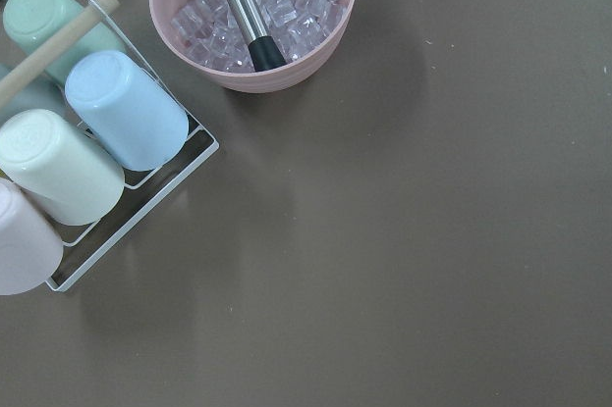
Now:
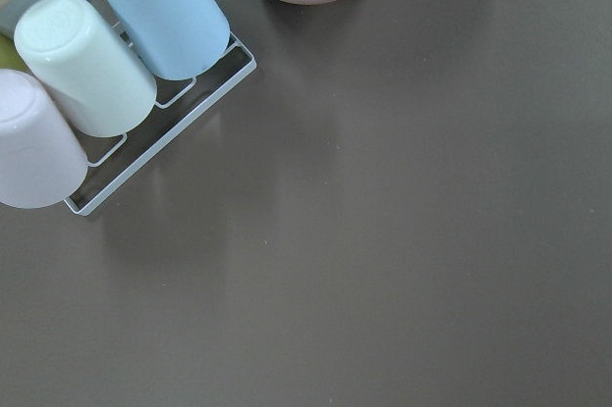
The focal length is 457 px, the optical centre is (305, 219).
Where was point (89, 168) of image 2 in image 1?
[66, 248]
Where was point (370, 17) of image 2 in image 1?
[320, 98]
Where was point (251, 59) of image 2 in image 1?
[214, 141]
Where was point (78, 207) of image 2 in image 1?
[57, 284]
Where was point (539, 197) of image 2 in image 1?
[479, 257]
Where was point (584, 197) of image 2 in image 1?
[519, 255]
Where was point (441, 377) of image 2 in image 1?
out of view
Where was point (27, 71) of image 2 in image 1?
[5, 176]
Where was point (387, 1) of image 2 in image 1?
[334, 84]
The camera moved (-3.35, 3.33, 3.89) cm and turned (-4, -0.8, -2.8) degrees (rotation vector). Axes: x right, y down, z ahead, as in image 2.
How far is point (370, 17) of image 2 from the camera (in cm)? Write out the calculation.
Same point in image 1: (320, 98)
Lens distortion: small
Without the rotation = (320, 98) rotated by (4, 0.8, 2.8) degrees = (334, 64)
Parallax in y = 64 - 17 = 47 px
Pixels from centre = 64 - 219 = -155 px
Depth = (focal length × move down - pixels from centre × move ahead) / parallax = (457 × 3.33 - (-155) × 3.89) / 47 = (1521.81 - (-602.95)) / 47 = 2124.76 / 47 = 45.2 cm
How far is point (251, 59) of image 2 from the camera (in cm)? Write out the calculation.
Same point in image 1: (214, 141)
Lens distortion: small
Without the rotation = (214, 141) rotated by (4, 0.8, 2.8) degrees = (224, 104)
Parallax in y = 104 - 59 = 45 px
Pixels from centre = 104 - 219 = -115 px
Depth = (focal length × move down - pixels from centre × move ahead) / parallax = (457 × 3.33 - (-115) × 3.89) / 45 = (1521.81 - (-447.35)) / 45 = 1969.16 / 45 = 43.8 cm
